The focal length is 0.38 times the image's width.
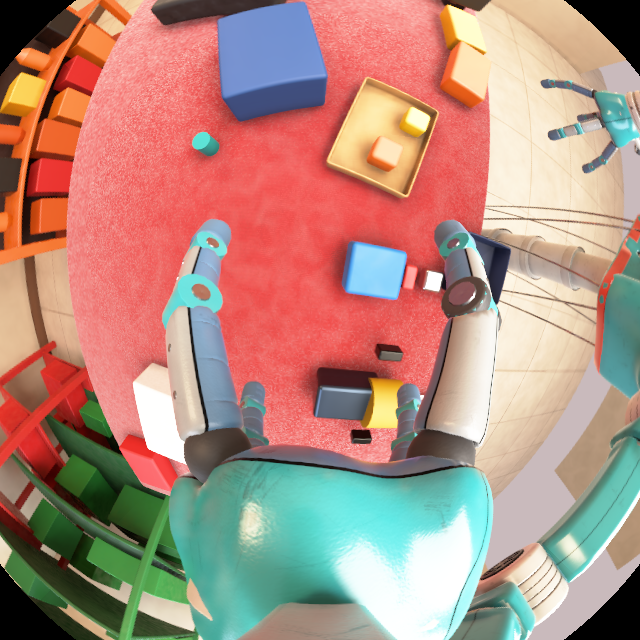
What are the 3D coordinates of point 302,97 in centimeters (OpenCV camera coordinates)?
(-3.0, -38.3, 29.3)

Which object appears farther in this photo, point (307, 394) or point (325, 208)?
point (307, 394)

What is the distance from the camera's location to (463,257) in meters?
0.07

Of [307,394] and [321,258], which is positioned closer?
[321,258]

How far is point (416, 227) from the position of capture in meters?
0.43

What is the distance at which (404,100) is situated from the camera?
0.32 meters

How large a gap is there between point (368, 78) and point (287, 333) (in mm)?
553

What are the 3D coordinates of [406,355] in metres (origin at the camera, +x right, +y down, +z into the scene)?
(0.198, 0.081, 0.528)

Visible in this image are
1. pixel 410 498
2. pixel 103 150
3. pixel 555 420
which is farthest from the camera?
pixel 555 420

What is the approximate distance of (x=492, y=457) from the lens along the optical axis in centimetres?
202.3

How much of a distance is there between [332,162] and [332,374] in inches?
16.50

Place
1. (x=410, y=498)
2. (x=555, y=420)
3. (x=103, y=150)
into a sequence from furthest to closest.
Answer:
1. (x=555, y=420)
2. (x=103, y=150)
3. (x=410, y=498)

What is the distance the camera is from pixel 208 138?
31.1cm

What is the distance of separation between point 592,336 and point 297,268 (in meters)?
3.43

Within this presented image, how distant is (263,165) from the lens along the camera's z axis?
37.9 centimetres

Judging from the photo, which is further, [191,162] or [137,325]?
[137,325]

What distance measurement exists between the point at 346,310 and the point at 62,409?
2.40 meters

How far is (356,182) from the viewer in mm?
397

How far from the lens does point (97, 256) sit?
0.41 metres

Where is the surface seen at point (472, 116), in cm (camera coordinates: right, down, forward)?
(34.4, -46.0, 33.1)

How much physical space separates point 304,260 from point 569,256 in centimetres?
69.1

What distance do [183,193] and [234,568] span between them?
53.4 centimetres

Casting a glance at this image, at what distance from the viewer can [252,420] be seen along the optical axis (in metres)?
0.12
